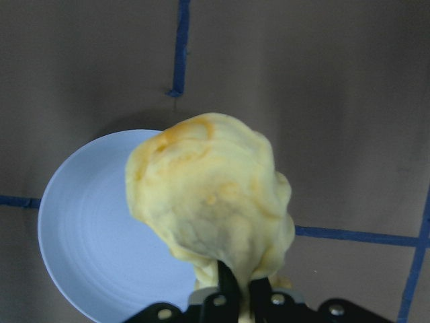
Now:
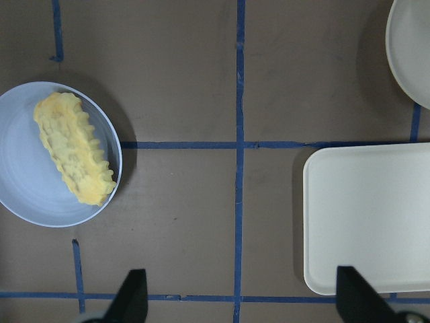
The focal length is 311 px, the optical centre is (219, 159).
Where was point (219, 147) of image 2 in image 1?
[391, 242]
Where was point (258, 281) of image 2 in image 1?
out of view
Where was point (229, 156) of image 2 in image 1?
[402, 256]
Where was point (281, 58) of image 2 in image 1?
out of view
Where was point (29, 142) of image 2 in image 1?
[111, 209]
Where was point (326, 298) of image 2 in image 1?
out of view
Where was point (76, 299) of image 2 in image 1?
out of view
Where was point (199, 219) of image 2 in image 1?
out of view
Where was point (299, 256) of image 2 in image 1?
out of view
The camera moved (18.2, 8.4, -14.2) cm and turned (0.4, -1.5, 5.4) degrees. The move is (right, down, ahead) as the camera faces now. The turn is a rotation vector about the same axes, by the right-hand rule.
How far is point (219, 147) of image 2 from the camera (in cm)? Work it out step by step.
Same point in image 1: (391, 242)
Lens distortion: small
With the camera's turn undone = (391, 242) rotated by (-0.4, 1.5, -5.4) degrees = (409, 228)
Shift in x = 409 - 219 = 190 px
Pixels from centre = 409 - 219 = 190 px
Depth = (focal length * move right - pixels from centre * move ahead) / shift = (311 * 18.2 - 190 * (-14.2)) / 190 = (5660.2 - (-2698)) / 190 = 8358.2 / 190 = 44.0 cm
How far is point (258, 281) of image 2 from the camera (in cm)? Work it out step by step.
Same point in image 1: out of view, so can't triangulate
Depth by eye ≈ 47.5 cm
